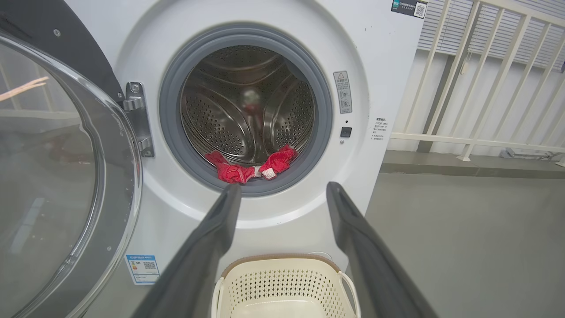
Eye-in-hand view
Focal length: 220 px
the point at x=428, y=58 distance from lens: 131.1 centimeters
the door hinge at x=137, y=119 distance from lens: 39.7 centimeters
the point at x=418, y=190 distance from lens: 129.9 centimeters
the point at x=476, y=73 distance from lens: 132.2 centimeters
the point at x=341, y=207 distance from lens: 8.6 centimeters
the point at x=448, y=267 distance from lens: 76.2 centimeters
